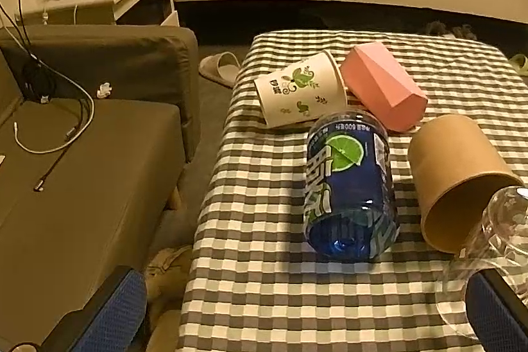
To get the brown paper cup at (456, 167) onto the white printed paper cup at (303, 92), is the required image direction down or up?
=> up
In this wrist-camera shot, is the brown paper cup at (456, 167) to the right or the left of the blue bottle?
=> right
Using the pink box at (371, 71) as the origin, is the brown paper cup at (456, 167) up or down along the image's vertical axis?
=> down
